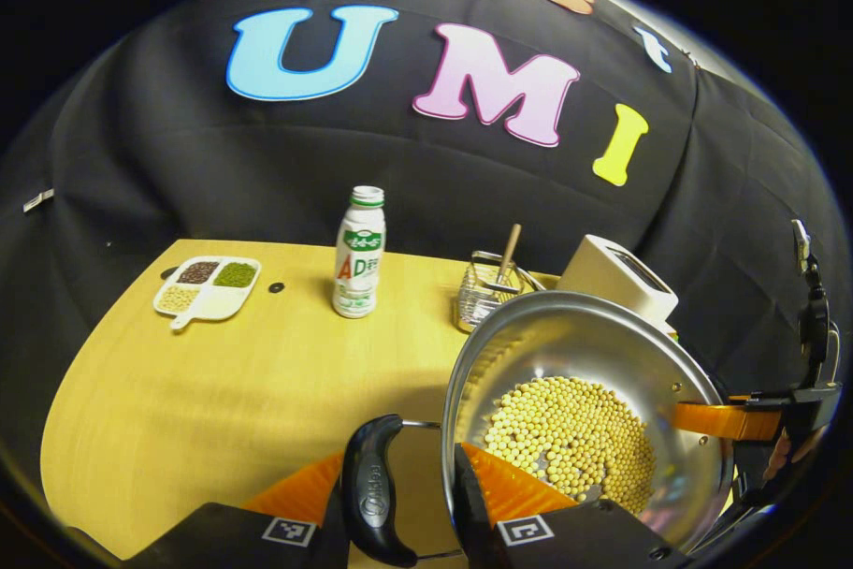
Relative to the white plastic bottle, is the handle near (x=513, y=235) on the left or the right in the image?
right

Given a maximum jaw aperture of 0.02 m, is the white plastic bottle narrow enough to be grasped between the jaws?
no

